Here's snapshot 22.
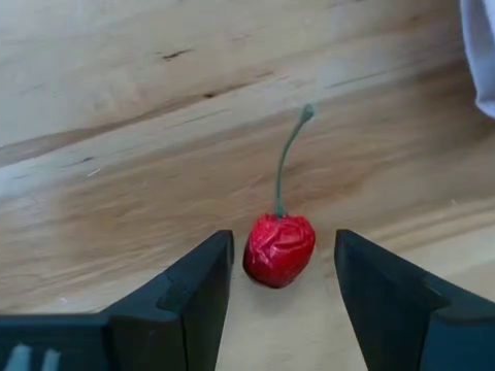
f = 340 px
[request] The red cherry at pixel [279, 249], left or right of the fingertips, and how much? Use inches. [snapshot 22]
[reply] Left by 0.1 inches.
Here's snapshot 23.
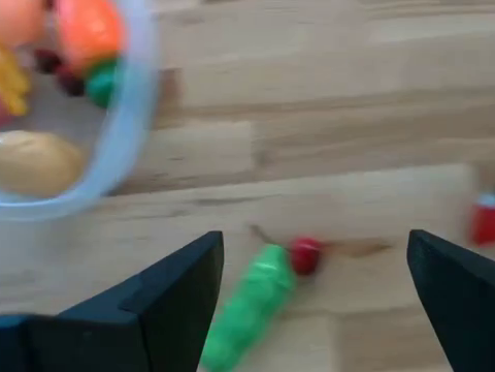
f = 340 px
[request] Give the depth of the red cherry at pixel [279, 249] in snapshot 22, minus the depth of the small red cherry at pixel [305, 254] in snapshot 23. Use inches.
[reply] -4.4 inches.
